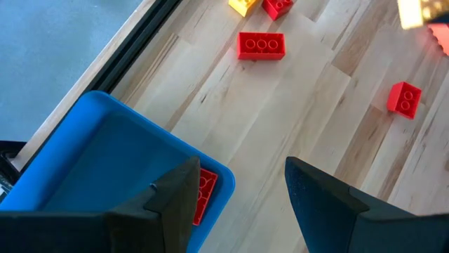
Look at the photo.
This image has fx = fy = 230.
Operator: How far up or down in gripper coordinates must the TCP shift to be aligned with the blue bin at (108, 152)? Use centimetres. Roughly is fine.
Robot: down by 7 cm
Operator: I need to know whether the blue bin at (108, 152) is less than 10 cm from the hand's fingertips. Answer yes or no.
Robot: no
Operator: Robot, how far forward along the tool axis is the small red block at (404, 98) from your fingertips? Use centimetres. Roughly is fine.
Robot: roughly 23 cm
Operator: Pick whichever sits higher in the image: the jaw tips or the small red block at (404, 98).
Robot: the small red block at (404, 98)
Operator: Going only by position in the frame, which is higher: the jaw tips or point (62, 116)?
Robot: point (62, 116)
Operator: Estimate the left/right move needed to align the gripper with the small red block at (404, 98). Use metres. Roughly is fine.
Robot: right by 0.25 m
